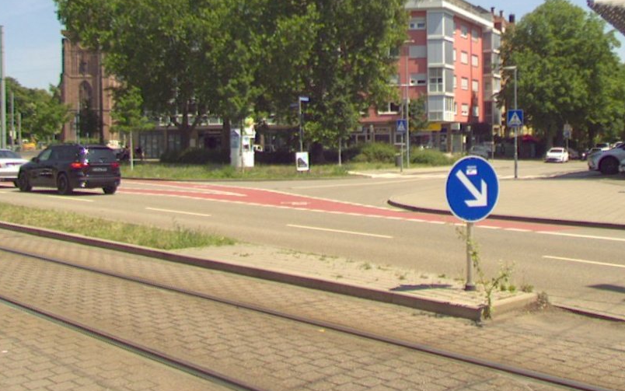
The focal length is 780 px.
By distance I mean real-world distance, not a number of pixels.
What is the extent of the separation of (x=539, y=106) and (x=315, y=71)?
31.0 meters

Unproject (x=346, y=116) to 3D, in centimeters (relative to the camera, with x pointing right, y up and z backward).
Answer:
(217, 487, -4897)

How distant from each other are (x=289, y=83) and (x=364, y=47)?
12.1 metres

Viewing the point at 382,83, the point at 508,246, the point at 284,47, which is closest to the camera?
the point at 508,246

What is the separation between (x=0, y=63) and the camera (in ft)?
187

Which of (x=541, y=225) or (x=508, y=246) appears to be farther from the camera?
(x=541, y=225)

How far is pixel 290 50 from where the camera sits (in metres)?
49.0

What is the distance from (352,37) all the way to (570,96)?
33.5 m

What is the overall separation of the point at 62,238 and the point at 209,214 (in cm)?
717

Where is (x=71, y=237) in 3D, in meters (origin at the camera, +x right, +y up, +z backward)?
(-3.72, -0.62, -12.15)

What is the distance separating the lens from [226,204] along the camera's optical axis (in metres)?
22.9

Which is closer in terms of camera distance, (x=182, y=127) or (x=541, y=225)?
(x=541, y=225)

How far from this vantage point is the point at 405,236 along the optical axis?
45.2 ft

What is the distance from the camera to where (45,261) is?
1041 cm

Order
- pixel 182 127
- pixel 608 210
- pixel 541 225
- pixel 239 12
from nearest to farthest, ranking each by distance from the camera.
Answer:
pixel 541 225 < pixel 608 210 < pixel 239 12 < pixel 182 127

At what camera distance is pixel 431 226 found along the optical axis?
16.3m

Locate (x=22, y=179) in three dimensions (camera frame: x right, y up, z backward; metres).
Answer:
(-10.07, 0.59, -27.22)

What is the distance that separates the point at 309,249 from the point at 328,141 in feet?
136

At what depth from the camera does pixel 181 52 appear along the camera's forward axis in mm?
65487

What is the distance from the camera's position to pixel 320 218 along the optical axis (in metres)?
18.0

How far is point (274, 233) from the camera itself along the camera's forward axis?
1431cm

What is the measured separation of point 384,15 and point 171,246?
144 feet

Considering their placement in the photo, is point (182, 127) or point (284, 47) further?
point (182, 127)
